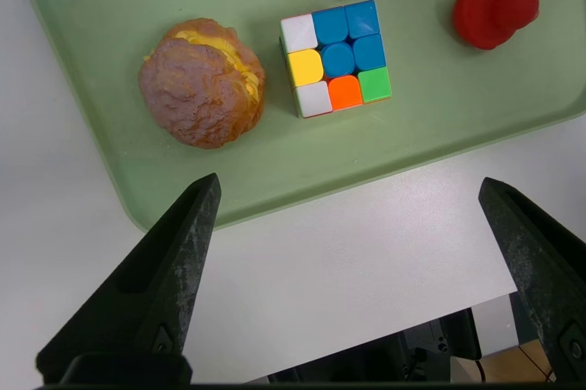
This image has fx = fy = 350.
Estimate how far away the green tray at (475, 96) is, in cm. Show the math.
Physical size ~ 37.2 cm
Edge pixels: (83, 115), (579, 115)
Size in pixels = 579 - 83 = 496 px
Depth = focal length * physical size / size in pixels = 350 * 37.2 / 496 = 26.3 cm
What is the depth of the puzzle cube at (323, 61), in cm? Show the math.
Physical size ~ 5.7 cm
Edge pixels: (288, 69), (383, 48)
Size in pixels = sqrt((383 - 288)**2 + (69 - 48)**2) = 97 px
Depth = focal length * physical size / size in pixels = 350 * 5.7 / 97 = 20.6 cm
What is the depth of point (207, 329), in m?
0.28
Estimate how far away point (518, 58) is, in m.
0.27
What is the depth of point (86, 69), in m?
0.23
